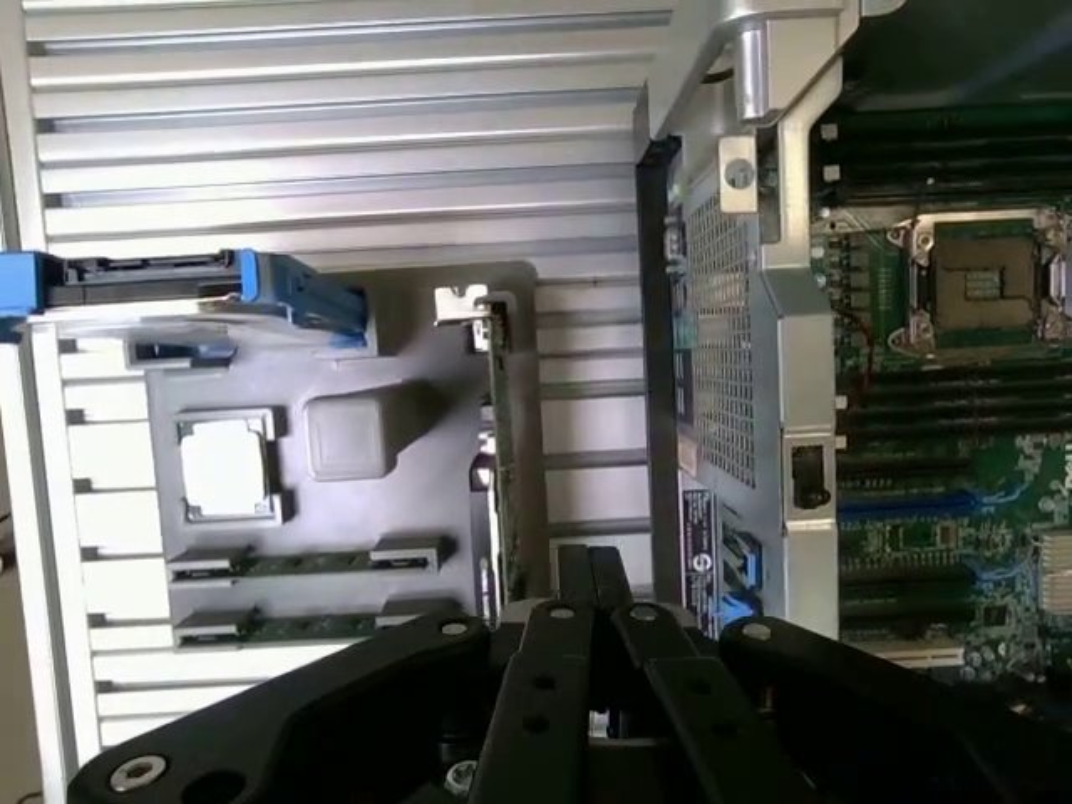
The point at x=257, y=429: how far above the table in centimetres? 1.8
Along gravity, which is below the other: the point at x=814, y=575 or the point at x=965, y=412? point at x=965, y=412
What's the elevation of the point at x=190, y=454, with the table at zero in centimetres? 2.1
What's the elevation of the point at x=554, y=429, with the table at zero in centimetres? 0.0
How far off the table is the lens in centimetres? 37.0
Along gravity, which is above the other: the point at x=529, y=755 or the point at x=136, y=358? point at x=529, y=755
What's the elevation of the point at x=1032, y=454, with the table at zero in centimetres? 1.5
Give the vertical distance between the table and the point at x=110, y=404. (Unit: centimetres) 0.0
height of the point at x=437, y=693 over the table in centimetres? 27.1
